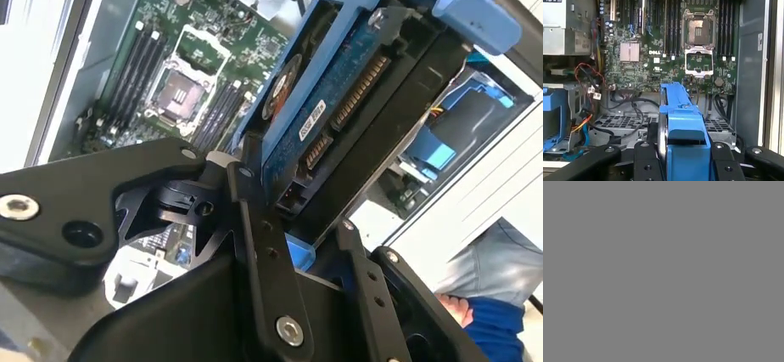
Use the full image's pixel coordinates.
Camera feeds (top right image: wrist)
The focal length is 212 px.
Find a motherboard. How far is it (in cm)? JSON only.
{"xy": [670, 27], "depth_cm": 48.6}
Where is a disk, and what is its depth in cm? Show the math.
Pixel: (684, 123)
Edges: (657, 139), (708, 133)
Apparent span = √((708 - 657)² + (139 - 133)²) = 51 px
True span ≈ 2.7 cm
Depth = focal length · true span / apparent span = 212 · 2.7 / 51 = 11.2 cm
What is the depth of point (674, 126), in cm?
10.4
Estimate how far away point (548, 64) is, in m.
0.400
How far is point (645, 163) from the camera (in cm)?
9.4
